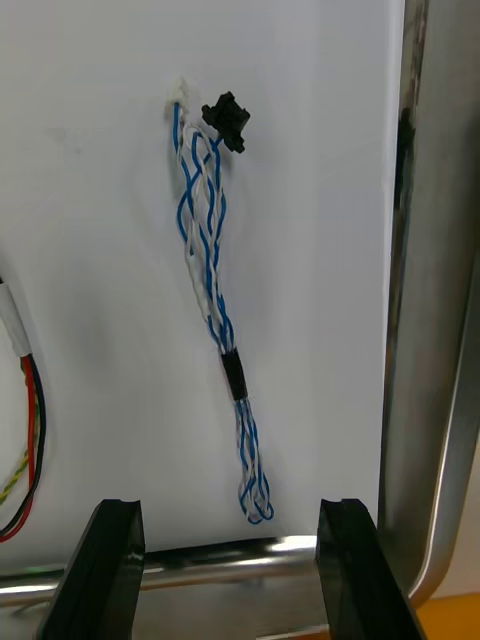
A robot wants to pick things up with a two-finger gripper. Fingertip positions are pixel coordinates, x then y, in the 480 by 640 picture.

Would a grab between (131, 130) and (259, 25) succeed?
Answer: No

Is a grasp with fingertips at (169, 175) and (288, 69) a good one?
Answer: Yes

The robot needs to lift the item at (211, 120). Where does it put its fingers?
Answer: [[188, 166], [272, 82]]

